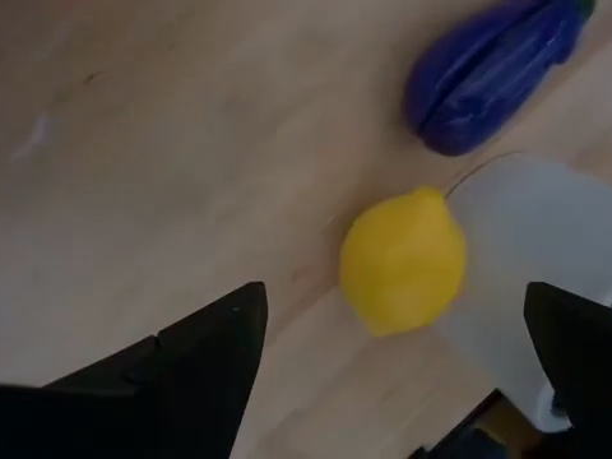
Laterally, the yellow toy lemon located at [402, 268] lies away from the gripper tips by 3 mm right.
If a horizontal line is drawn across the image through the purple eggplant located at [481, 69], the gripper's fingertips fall below it.
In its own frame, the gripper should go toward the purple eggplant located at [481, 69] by 24 mm right and 59 mm up.
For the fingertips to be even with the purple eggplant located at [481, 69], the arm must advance 29 mm.
